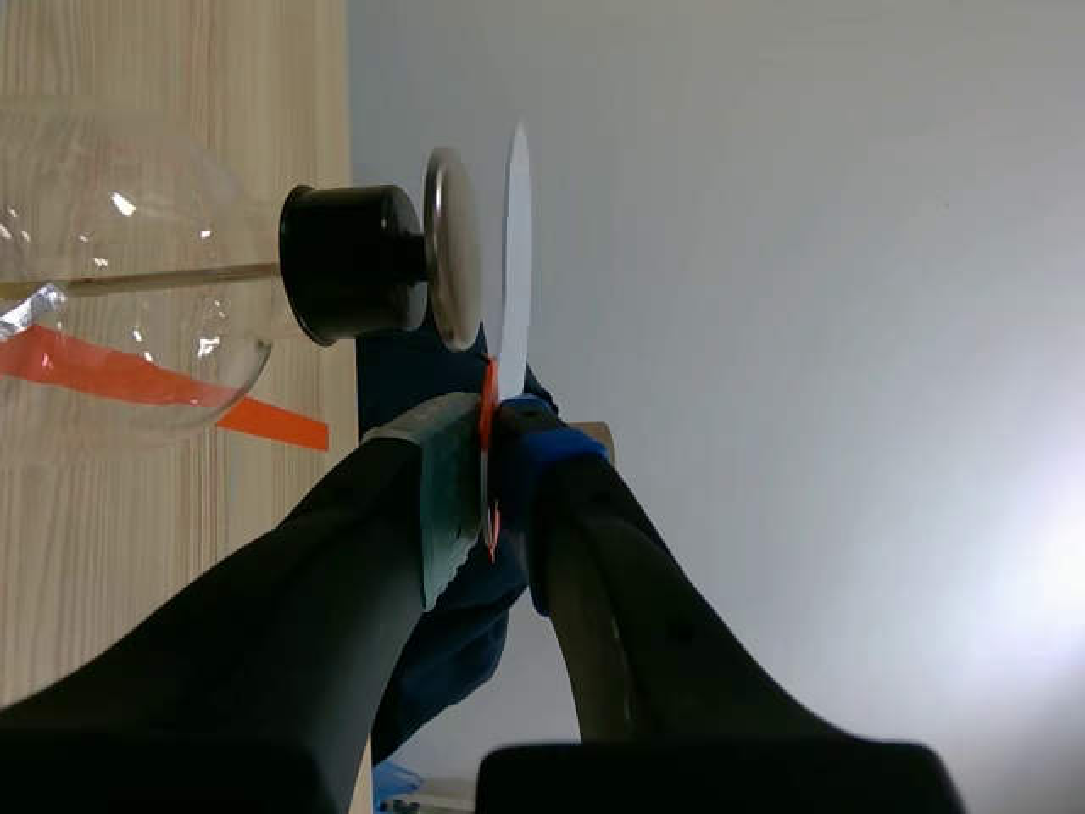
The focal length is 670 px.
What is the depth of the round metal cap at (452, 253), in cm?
15.4
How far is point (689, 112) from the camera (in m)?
0.90
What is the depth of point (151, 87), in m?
0.29
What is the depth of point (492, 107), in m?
0.90
